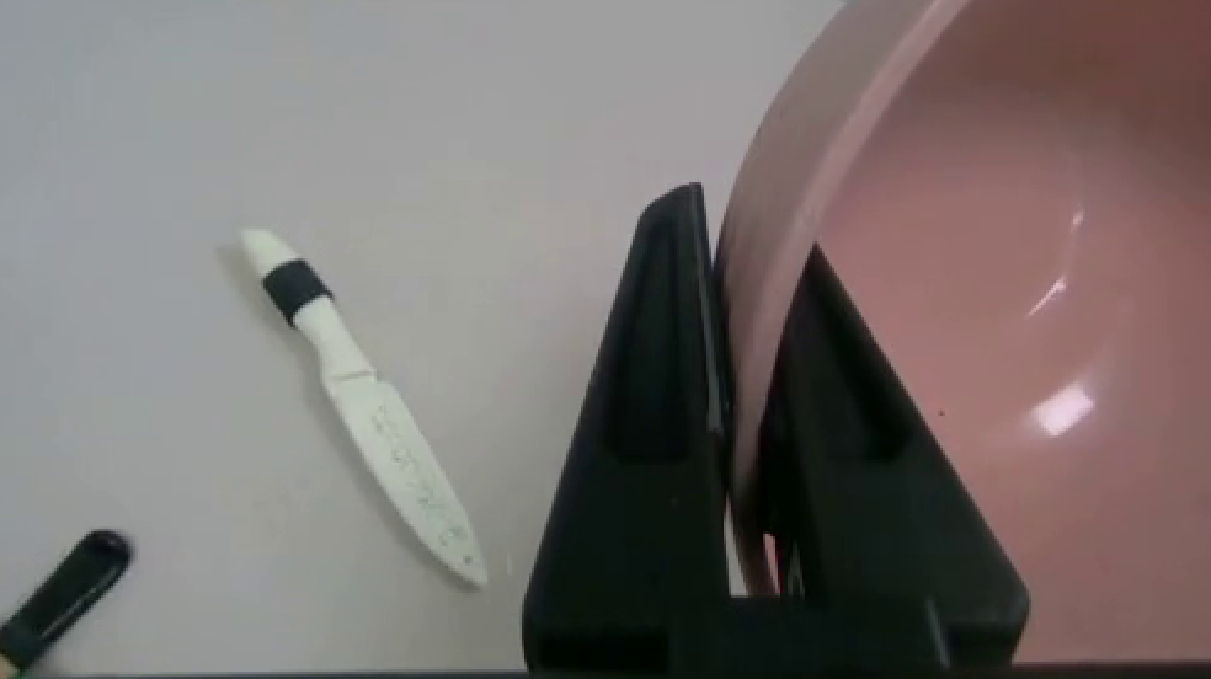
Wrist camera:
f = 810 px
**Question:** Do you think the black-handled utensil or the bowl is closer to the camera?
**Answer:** Closer: the bowl

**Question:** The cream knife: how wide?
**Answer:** About 23mm across.

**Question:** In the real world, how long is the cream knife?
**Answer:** Around 176mm, longest side.

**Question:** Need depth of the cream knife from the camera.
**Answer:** Depth: 325mm.

